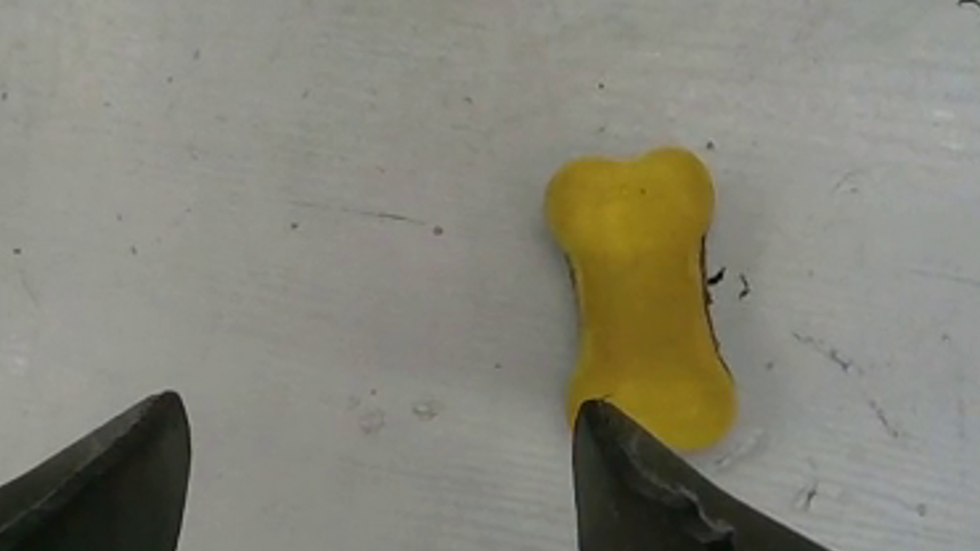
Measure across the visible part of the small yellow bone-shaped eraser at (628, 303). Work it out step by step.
True span ≈ 3.2 cm
Endpoints: (575, 309), (709, 296)
Span in the image = sqrt((709 - 575)^2 + (309 - 296)^2) = 135 px
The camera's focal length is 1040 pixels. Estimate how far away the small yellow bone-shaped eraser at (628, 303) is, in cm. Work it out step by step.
Depth = focal length * true span / span in the image = 1040 * 3.2 / 135 = 24.7 cm
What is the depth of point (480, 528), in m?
0.281
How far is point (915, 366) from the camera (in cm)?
25.3
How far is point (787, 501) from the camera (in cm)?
26.2
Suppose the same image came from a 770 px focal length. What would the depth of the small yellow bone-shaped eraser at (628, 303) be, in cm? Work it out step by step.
Depth = focal length * true span / span in the image = 770 * 3.2 / 135 = 18.3 cm
